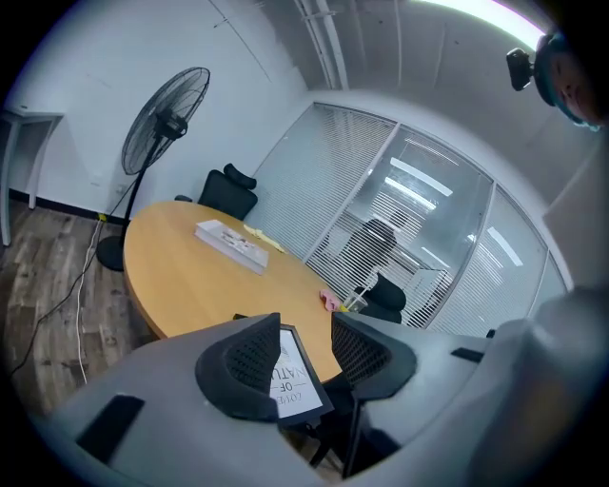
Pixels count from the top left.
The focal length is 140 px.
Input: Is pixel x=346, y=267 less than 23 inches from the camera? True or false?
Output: false
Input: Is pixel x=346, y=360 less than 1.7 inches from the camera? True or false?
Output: false
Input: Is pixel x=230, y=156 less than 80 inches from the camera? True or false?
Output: true
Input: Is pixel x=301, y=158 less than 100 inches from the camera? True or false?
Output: true
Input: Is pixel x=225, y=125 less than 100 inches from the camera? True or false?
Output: true
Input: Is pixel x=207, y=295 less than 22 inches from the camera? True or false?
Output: true
